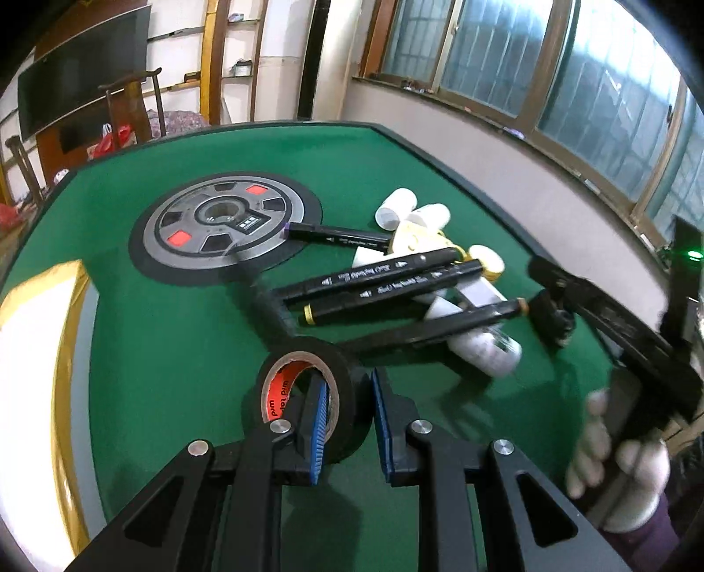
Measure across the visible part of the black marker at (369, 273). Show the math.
Physical size ≈ 14.7 cm
Edges: (275, 296), (459, 253)
Size in pixels = sqrt((459 - 275)^2 + (296 - 253)^2) = 189 px
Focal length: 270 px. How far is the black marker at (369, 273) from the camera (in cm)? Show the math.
Distance = focal length * physical size / size in pixels = 270 * 14.7 / 189 = 21.0 cm
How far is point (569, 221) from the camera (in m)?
0.766
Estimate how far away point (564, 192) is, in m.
0.746
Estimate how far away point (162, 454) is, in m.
0.119
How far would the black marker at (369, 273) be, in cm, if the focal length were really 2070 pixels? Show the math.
Distance = focal length * physical size / size in pixels = 2070 * 14.7 / 189 = 161.0 cm
